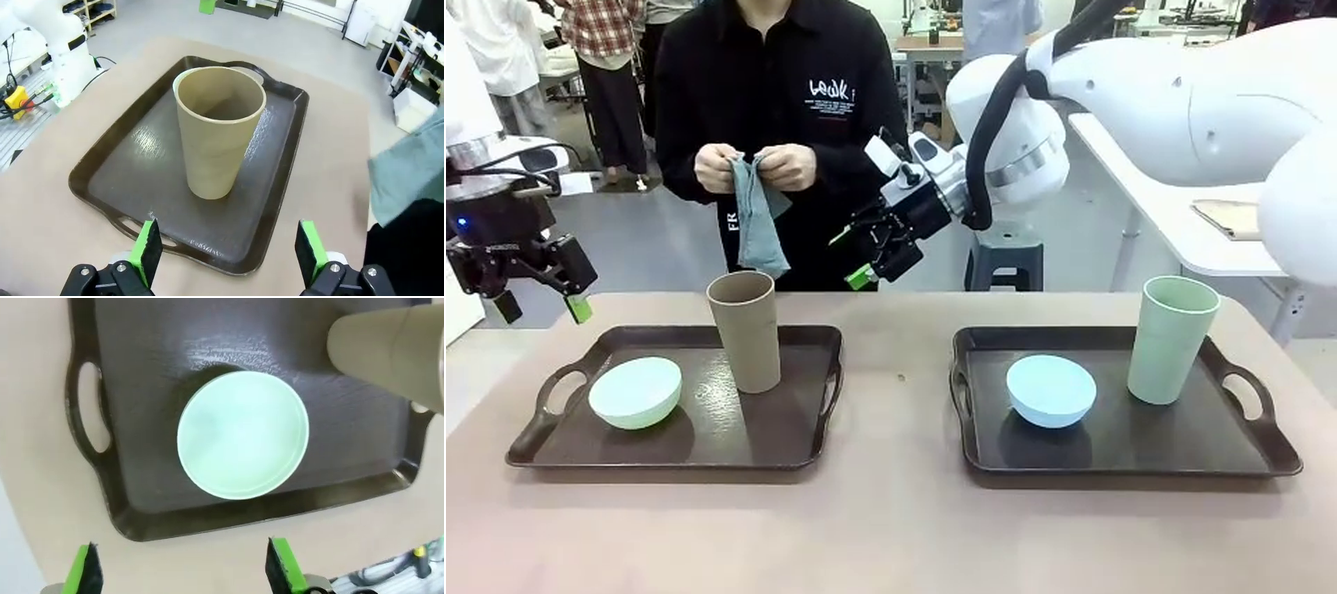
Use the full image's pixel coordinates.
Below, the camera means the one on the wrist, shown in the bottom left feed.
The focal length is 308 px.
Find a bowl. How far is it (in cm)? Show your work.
Location: (242, 433)
Edges: (176, 435), (309, 435)
Apparent span = 309 - 176 = 133 px
True span ≈ 11.6 cm
Depth = focal length * true span / apparent span = 308 * 11.6 / 133 = 26.9 cm
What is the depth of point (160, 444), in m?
0.306
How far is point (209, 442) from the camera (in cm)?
27.0
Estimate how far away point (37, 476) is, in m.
0.301
